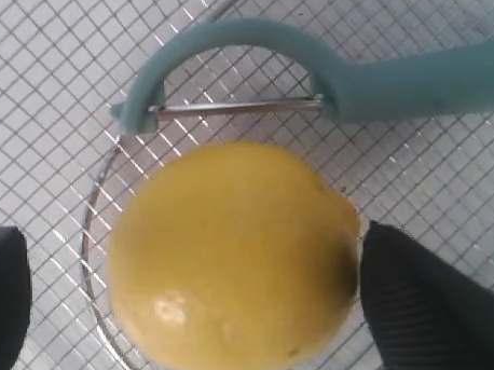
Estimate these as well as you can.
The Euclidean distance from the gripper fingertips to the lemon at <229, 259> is 12 mm.
